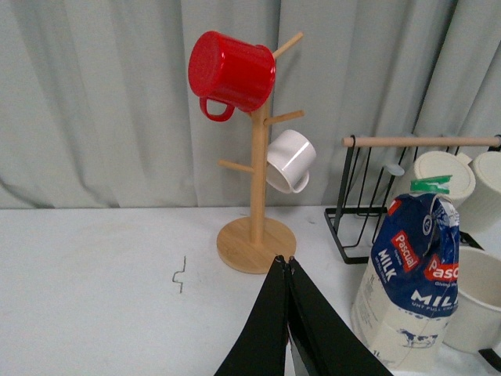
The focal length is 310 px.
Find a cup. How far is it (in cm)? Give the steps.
Pixel: (230, 70)
Edges: (188, 68), (270, 92)
Size in the image = √((270 - 188)² + (92 - 68)²) = 85 px
Real size ≈ 9.2 cm
Depth = focal length · real size / size in the image = 310 · 9.2 / 85 = 33.6 cm
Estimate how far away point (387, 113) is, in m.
0.483
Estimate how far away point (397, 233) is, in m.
0.313
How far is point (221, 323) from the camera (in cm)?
38.7
